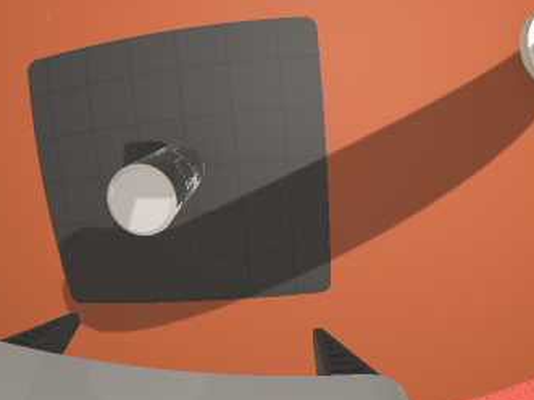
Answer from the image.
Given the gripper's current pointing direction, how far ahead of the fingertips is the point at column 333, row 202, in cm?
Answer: About 25.1 cm along the axis.
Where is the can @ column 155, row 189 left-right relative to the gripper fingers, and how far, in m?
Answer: For the can @ column 155, row 189: 0.045 m to the left.
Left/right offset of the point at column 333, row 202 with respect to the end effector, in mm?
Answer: Best guess: 100 mm to the right.
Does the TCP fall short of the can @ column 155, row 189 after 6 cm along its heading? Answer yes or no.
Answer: yes
